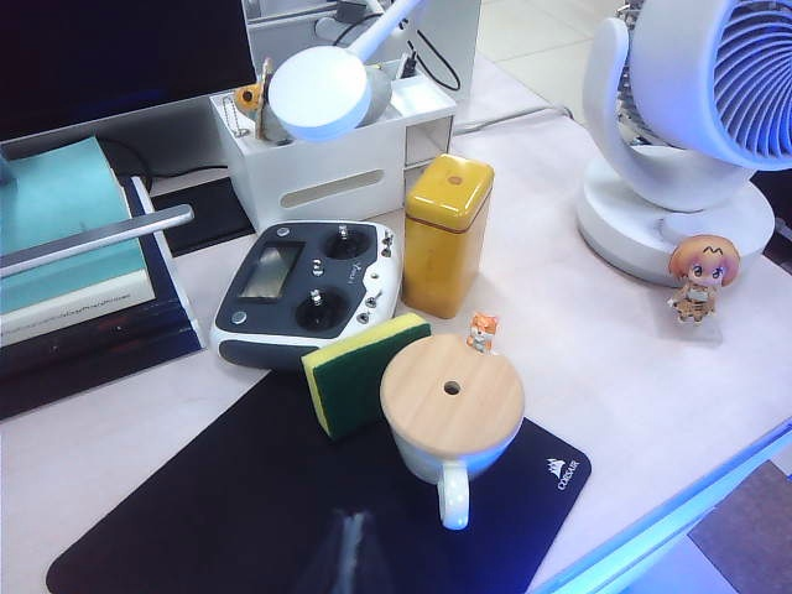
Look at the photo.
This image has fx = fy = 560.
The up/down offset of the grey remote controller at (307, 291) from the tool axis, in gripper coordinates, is 16.1 centimetres down.
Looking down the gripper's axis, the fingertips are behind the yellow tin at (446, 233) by 38.5 centimetres.
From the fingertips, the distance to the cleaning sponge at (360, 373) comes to 35.0 centimetres.
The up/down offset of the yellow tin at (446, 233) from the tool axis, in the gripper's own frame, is 10.5 centimetres down.
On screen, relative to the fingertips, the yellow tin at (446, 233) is higher.
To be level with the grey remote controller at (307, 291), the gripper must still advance 38.1 centimetres.
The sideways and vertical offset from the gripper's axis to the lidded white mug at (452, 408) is 3.9 centimetres right and 18.0 centimetres down.
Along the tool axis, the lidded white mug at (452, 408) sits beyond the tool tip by 24.3 centimetres.
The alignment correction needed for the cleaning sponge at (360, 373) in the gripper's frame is 3.0 centimetres left and 18.7 centimetres down.
